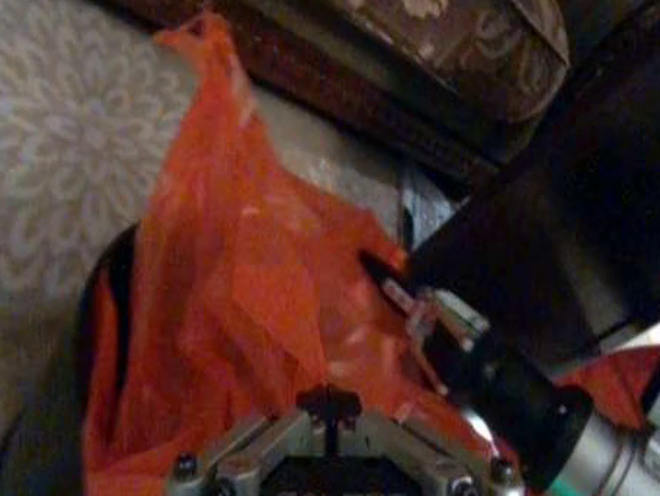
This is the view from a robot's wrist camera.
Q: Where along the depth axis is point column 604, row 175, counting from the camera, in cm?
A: about 65.7 cm
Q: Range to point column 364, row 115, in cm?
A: about 106.9 cm
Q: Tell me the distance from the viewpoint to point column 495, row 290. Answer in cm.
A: about 76.2 cm
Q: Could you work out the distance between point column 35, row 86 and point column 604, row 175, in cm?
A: about 79.6 cm
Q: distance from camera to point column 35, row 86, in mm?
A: about 648 mm
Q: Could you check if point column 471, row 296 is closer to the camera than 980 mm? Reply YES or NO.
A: YES
